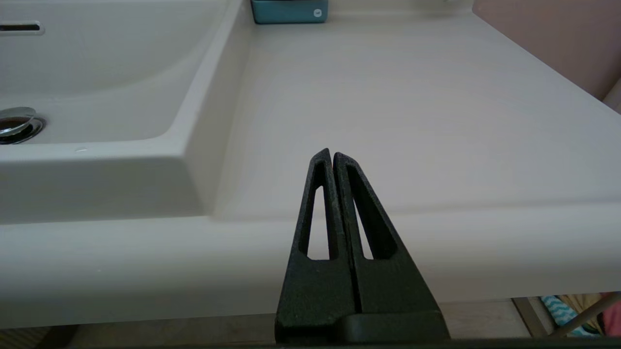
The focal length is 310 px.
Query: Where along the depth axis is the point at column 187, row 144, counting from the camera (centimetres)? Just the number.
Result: 18.4
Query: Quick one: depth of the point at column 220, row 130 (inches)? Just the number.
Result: 10.0
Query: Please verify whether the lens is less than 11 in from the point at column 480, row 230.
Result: Yes
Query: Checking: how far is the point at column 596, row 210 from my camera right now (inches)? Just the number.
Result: 8.2
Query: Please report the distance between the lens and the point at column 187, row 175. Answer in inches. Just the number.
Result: 7.2
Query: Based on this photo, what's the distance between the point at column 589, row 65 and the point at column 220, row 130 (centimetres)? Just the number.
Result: 77.9
